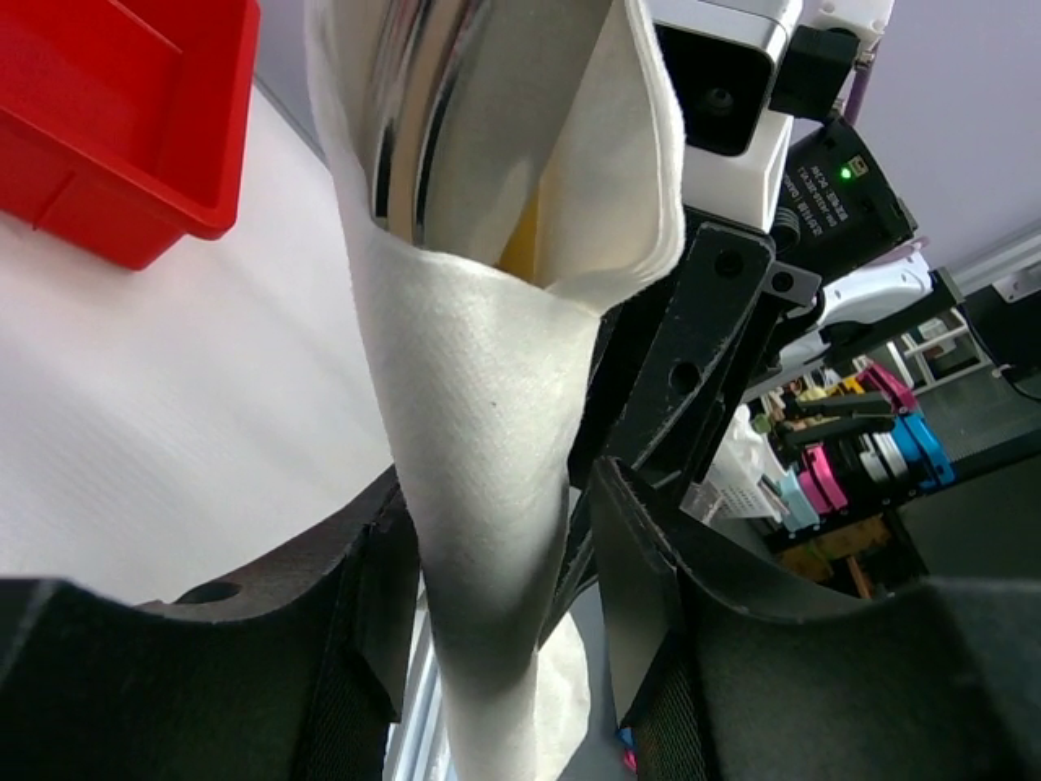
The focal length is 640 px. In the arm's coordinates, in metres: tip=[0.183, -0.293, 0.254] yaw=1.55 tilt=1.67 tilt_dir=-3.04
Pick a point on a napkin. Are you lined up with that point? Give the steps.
Napkin: at (479, 350)
Spot straight below the gripper: (43, 739)
Error right in the picture ≈ -0.050 m (as if seen from straight overhead; perspective puts the point's pixel right of the landing spot)
Error up in the picture ≈ -0.036 m (as if seen from straight overhead; perspective puts the point's pixel above the landing spot)
Picture right, in the arm's axes = (cos(yaw), sin(yaw)) = (cos(1.55), sin(1.55)) = (0.021, 1.000)
Picture up, in the arm's axes = (-sin(yaw), cos(yaw)) = (-1.000, 0.021)
Move = error right × picture right + error up × picture up = -0.050 × (0.021, 1.000) + (-0.036) × (-1.000, 0.021) = (0.035, -0.051) m
Target = tip + move = (0.183, -0.293) + (0.035, -0.051) = (0.218, -0.344) m
Distance to move = √(0.035² + (-0.051)²) = 0.062 m
Lined up (within 0.02 m)? 0.062 ≥ 0.02, so no
